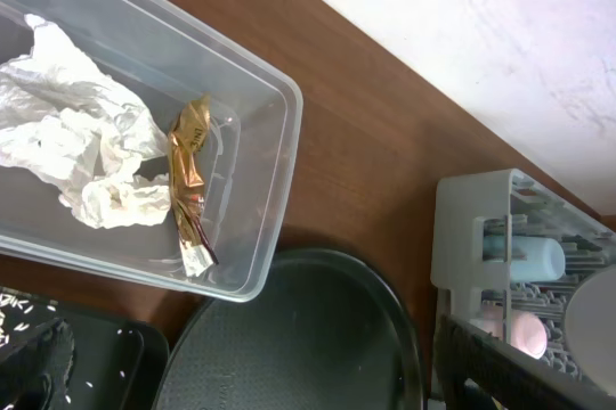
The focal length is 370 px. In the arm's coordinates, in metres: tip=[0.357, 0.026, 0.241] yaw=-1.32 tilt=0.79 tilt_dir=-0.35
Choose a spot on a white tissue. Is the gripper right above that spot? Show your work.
White tissue: pixel (56, 115)
Where the gripper would land: (104, 288)
Gap right in the image ≈ -0.049 m
Gap up in the image ≈ 0.124 m
Image right, in the arm's axes = (cos(yaw), sin(yaw)) = (cos(-1.32), sin(-1.32)) = (0.248, -0.969)
Image up, in the arm's axes = (-sin(yaw), cos(yaw)) = (0.969, 0.248)
Move = gap right × image right + gap up × image up = -0.049 × (0.248, -0.969) + 0.124 × (0.969, 0.248) = (0.108, 0.078) m
Target = tip + move = (0.357, 0.026) + (0.108, 0.078) = (0.465, 0.104) m
Length of the move = √(0.108² + 0.078²) = 0.133 m
Lined up (within 0.02 m)? 0.133 ≥ 0.02, so no
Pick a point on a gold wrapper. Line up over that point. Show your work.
Gold wrapper: pixel (191, 129)
Where the gripper would land: (104, 288)
Gap right in the image ≈ 0.056 m
Gap up in the image ≈ 0.139 m
Image right, in the arm's axes = (cos(yaw), sin(yaw)) = (cos(-1.32), sin(-1.32)) = (0.248, -0.969)
Image up, in the arm's axes = (-sin(yaw), cos(yaw)) = (0.969, 0.248)
Move = gap right × image right + gap up × image up = 0.056 × (0.248, -0.969) + 0.139 × (0.969, 0.248) = (0.149, -0.020) m
Target = tip + move = (0.357, 0.026) + (0.149, -0.020) = (0.506, 0.006) m
Length of the move = √(0.149² + (-0.020)²) = 0.150 m
Lined up already (within 0.02 m)? 0.150 ≥ 0.02, so no
